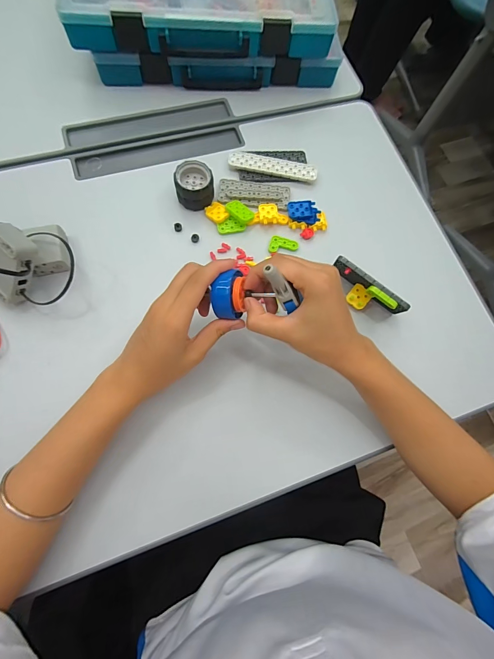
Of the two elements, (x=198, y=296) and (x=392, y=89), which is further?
(x=392, y=89)

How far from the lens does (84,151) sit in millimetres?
444

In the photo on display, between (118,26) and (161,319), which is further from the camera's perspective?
(118,26)

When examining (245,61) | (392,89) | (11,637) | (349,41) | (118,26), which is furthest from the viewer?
(392,89)

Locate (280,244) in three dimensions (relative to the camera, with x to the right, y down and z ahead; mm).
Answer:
(44, -113, 417)

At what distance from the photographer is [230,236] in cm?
41.9

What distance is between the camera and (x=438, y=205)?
1263mm

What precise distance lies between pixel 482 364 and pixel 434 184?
1162 mm

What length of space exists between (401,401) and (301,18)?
0.500m

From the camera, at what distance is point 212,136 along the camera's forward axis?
47.4 cm

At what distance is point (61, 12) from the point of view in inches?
15.31

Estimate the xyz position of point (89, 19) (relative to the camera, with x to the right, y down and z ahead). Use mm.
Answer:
(-198, -388, 394)

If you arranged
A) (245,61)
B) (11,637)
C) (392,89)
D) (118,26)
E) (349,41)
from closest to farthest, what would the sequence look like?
(11,637), (118,26), (245,61), (349,41), (392,89)

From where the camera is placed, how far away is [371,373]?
0.983 feet

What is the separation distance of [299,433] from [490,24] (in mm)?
1084

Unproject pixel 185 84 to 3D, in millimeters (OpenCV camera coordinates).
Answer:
(-93, -369, 474)

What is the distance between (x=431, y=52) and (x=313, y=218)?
165.0 centimetres

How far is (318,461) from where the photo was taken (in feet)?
1.235

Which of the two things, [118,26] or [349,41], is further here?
[349,41]

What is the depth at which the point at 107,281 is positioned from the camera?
0.386 metres

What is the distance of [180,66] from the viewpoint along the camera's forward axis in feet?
1.482

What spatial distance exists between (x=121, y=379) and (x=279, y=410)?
7.29 inches

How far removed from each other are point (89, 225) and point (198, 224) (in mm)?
140
